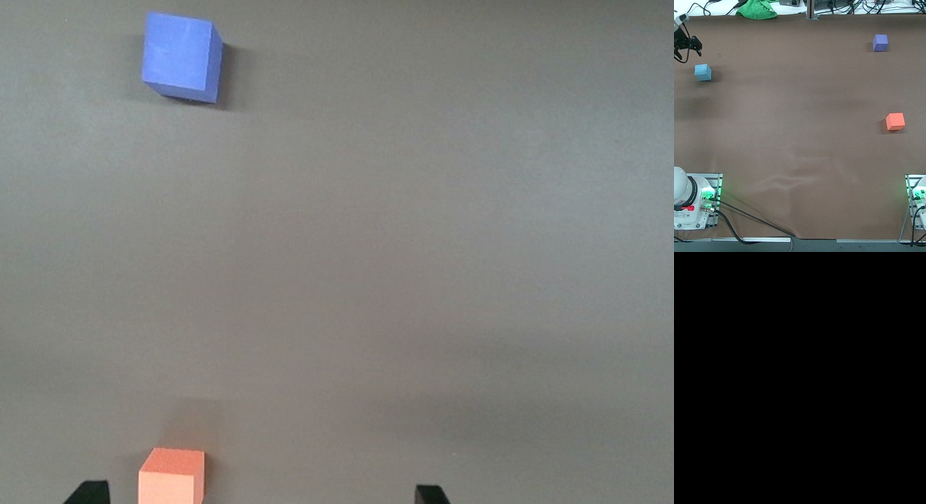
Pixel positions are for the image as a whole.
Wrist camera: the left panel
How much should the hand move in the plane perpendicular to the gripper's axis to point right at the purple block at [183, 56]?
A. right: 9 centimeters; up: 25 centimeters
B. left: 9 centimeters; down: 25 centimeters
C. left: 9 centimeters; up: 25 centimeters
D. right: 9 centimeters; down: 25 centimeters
C.
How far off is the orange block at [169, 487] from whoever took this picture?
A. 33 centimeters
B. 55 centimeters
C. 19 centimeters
B.
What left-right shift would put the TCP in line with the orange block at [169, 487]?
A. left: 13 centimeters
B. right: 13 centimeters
A.
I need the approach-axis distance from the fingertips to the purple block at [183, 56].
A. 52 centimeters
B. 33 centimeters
B.
